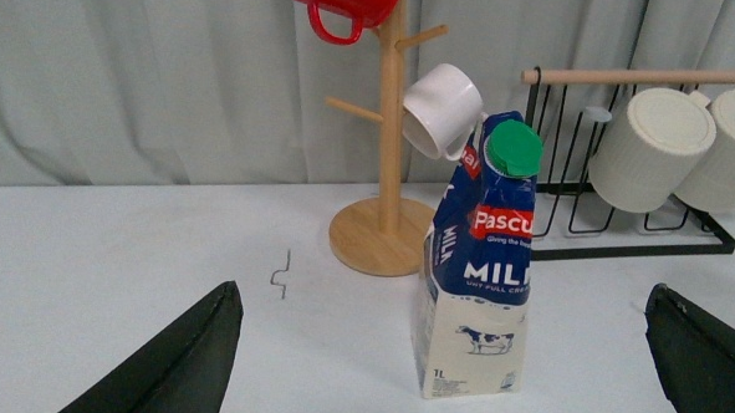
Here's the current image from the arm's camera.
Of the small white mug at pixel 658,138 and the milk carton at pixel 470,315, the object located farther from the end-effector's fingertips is the small white mug.
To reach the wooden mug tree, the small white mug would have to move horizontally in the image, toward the left.
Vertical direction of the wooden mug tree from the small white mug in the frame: down
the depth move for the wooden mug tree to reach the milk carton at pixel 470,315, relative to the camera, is closer
